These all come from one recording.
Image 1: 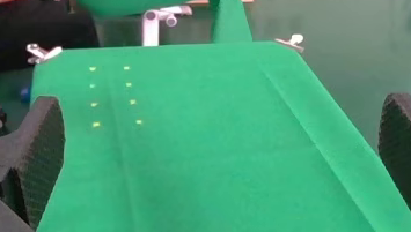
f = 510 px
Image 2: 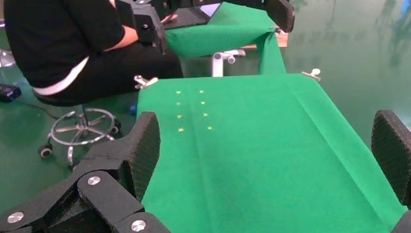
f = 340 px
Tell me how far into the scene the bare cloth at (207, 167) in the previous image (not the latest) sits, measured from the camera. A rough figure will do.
around 32 in
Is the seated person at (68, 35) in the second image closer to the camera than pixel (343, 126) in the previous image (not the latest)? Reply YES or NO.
NO
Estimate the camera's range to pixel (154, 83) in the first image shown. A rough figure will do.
around 40 in
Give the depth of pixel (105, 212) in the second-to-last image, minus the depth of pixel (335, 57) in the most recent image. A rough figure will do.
-63 in
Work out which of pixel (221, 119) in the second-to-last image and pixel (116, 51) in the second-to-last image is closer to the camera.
pixel (221, 119) in the second-to-last image
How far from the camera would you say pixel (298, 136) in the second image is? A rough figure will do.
around 34 in
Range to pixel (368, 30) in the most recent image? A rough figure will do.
around 106 in
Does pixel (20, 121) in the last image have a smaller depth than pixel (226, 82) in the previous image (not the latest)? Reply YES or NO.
NO
